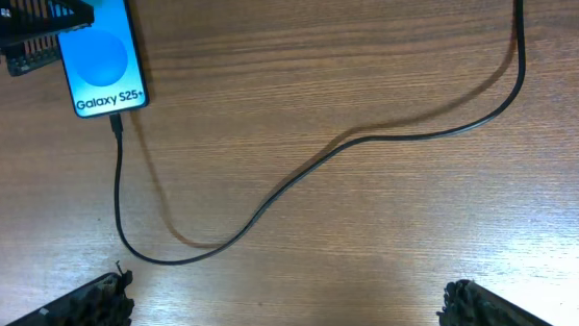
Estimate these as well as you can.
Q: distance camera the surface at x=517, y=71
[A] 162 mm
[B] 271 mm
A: B
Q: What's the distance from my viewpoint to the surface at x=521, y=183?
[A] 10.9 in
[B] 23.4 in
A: A
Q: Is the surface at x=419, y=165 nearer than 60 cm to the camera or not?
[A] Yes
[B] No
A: A
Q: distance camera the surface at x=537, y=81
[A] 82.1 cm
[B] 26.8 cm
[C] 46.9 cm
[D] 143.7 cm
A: B
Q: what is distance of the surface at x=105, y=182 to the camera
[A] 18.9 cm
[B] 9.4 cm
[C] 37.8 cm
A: C
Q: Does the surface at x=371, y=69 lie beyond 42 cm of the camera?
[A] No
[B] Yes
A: A
